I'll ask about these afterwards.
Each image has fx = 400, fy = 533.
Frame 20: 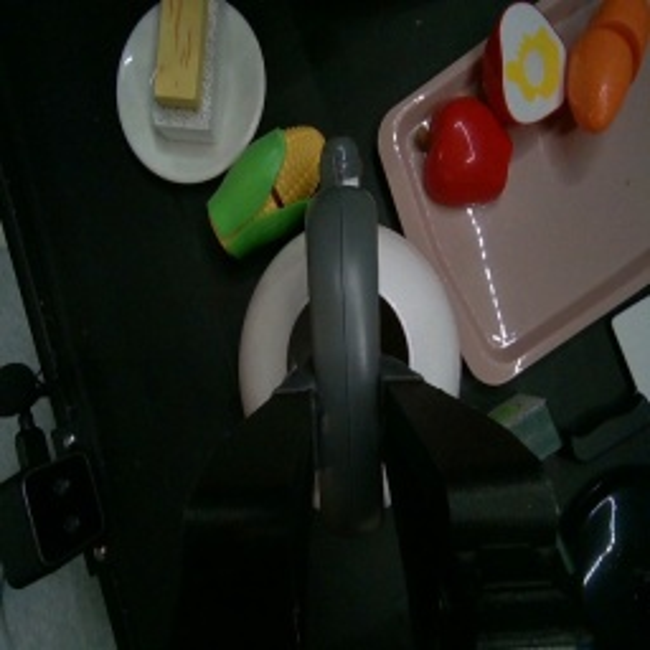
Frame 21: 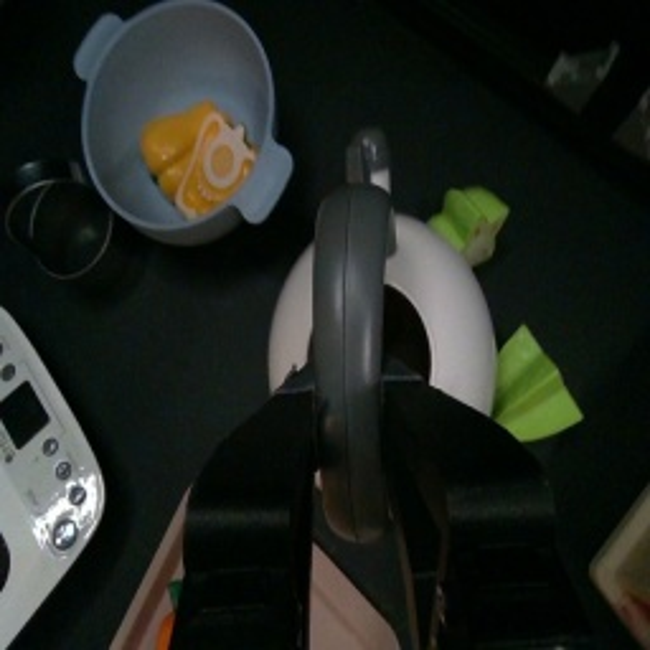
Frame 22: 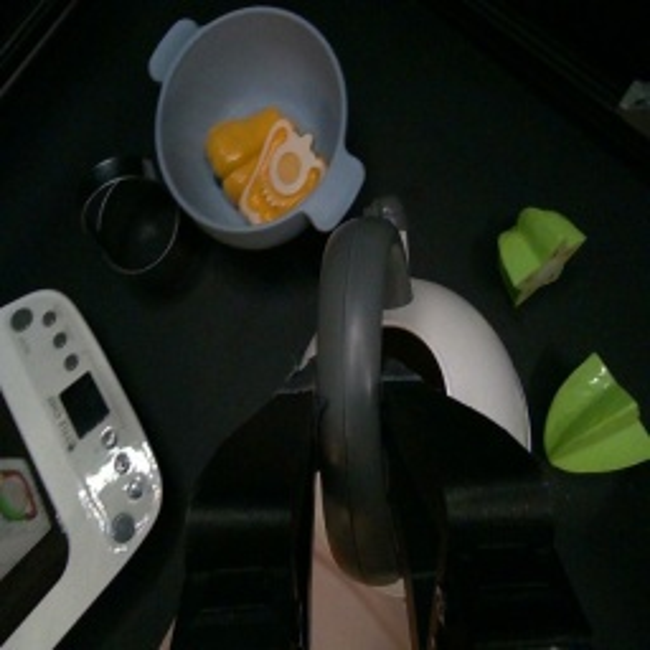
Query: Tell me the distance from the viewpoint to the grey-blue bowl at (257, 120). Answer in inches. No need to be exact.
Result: 12 inches
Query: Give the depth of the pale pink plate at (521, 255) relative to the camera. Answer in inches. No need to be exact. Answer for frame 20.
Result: 13 inches
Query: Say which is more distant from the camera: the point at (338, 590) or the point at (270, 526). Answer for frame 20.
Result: The point at (338, 590)
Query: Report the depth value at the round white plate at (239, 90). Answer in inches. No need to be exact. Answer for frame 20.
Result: 14 inches
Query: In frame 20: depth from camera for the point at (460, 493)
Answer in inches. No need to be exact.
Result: 3 inches
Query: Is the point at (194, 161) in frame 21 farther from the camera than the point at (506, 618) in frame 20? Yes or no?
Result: Yes
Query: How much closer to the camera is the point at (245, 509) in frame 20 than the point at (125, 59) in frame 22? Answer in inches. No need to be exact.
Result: 12 inches
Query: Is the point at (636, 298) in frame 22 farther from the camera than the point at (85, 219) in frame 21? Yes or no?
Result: No
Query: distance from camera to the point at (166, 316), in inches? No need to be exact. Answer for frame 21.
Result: 12 inches
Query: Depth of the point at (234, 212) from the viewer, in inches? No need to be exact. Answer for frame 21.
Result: 10 inches
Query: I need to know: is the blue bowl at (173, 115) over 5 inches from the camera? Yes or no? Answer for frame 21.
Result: Yes
